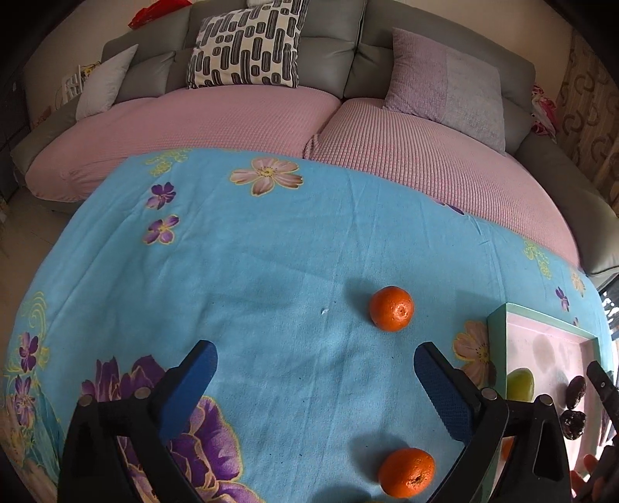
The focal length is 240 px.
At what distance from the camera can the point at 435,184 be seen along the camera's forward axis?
0.328 meters

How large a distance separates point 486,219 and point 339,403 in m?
0.371

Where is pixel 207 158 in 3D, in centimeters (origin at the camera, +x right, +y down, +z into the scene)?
(-14.7, -15.7, 27.6)

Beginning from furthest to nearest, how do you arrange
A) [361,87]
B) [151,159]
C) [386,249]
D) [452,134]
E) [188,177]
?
1. [361,87]
2. [452,134]
3. [151,159]
4. [188,177]
5. [386,249]

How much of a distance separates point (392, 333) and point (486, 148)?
629mm

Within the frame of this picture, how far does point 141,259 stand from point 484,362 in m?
0.343

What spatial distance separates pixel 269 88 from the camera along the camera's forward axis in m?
0.516

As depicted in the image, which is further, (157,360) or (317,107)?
(317,107)

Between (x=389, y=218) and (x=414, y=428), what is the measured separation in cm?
20.8

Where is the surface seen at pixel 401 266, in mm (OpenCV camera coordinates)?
(84, -7, 217)

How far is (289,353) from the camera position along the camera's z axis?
6.46 inches

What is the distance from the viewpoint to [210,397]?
13.7cm

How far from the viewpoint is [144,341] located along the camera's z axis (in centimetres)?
14.8

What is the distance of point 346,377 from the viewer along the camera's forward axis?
15.8 cm

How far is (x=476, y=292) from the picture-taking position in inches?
8.25

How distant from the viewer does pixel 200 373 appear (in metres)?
0.087

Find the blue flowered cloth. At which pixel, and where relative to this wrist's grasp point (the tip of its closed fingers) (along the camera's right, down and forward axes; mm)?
(271, 271), offset (-35, -36, 68)

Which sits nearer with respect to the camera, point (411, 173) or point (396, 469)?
point (396, 469)
